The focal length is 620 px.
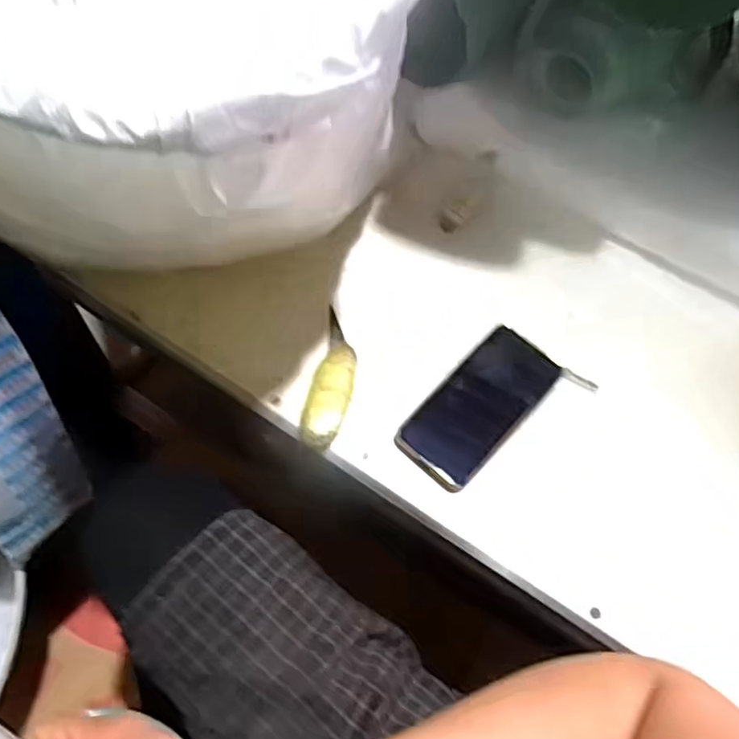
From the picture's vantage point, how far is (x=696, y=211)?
0.667 meters

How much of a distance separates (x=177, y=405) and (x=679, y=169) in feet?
2.644

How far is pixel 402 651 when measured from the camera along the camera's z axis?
52.8cm

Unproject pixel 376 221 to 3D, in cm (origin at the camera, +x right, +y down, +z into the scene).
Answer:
(0.5, -16.1, 68.4)

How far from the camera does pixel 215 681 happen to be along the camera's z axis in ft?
1.419

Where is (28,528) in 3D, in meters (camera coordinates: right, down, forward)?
(-0.354, 0.164, 0.619)

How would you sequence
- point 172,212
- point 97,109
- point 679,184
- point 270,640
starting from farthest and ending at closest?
point 679,184
point 270,640
point 172,212
point 97,109

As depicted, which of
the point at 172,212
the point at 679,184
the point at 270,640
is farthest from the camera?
the point at 679,184

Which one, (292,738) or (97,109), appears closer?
(97,109)

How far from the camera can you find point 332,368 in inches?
22.43

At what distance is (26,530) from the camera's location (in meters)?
0.618

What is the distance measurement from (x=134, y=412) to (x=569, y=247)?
0.726 metres

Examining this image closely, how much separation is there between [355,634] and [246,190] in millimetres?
331

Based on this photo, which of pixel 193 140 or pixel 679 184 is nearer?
pixel 193 140

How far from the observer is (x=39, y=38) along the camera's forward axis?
0.314 m

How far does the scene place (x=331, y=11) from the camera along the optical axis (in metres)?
0.332

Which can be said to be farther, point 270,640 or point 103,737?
point 270,640

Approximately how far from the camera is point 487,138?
27.07 inches

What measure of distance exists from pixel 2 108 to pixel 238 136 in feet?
0.379

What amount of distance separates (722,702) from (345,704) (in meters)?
0.241

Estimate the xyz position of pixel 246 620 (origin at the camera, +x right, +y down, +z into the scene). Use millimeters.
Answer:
(-90, 181, 439)

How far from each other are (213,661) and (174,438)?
2.235ft

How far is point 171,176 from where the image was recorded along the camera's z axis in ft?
1.184
